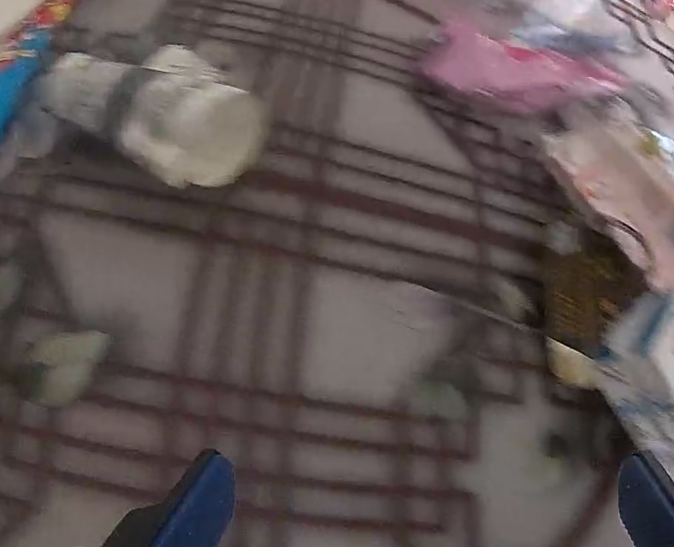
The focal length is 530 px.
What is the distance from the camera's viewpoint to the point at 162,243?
21.8 centimetres

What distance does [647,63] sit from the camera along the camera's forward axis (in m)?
0.456

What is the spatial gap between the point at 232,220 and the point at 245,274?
0.028m

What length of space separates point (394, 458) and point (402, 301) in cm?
7.1

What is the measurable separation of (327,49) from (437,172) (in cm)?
10.9

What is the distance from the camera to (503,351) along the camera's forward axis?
0.765ft

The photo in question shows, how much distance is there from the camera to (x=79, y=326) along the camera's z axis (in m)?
0.191

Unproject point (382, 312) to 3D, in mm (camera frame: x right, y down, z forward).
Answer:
(20, 17, 228)

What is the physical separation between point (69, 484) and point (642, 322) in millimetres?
239

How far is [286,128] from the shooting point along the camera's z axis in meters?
0.267

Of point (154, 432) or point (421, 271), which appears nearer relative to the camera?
point (154, 432)

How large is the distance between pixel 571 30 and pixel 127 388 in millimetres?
476

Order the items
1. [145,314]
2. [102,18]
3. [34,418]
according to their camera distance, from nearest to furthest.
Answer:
[34,418] → [145,314] → [102,18]

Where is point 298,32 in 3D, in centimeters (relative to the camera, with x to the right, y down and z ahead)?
(-2.9, -15.3, 31.1)

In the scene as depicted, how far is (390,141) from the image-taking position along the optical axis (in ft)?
0.923

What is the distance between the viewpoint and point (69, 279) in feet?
0.653

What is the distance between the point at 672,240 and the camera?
0.792 ft

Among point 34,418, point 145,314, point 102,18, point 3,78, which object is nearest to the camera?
point 34,418

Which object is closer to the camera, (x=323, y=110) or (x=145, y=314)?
(x=145, y=314)

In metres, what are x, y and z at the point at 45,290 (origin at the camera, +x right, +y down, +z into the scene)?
(-0.121, 0.004, 0.194)

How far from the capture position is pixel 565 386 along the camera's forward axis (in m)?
0.232

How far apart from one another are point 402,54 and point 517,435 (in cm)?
24.8
